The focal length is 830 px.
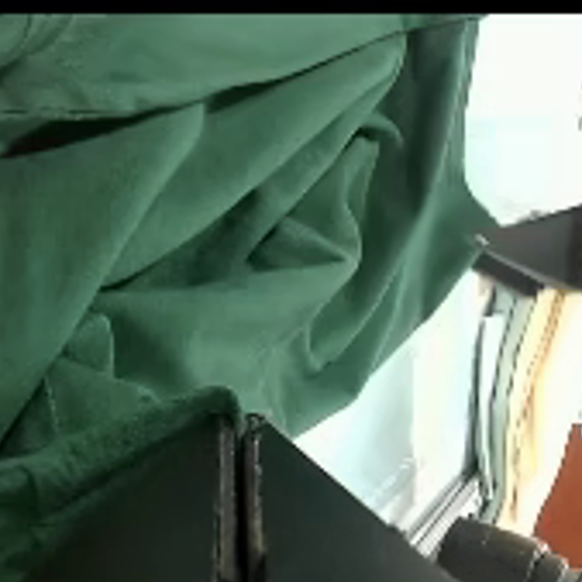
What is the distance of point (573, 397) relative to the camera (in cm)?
84.1

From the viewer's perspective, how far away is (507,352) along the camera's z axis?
0.750 m

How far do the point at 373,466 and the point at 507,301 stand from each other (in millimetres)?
266

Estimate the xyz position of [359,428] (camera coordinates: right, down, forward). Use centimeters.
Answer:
(4.3, 8.7, 52.2)

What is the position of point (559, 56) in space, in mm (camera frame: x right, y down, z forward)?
(255, -222, 807)

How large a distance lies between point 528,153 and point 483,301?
16.3cm

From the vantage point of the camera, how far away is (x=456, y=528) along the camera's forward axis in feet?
2.261

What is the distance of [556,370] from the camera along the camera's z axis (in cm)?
76.6

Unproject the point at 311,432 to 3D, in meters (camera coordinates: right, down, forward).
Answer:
(0.011, 0.079, 0.460)

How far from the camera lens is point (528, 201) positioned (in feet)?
2.622

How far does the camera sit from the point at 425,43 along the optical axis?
0.457m

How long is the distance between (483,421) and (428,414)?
126 millimetres

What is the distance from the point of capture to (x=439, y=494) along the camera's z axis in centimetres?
67.9

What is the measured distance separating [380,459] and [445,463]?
0.470 ft

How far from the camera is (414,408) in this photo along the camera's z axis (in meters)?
0.602

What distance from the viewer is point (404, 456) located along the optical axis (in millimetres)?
599
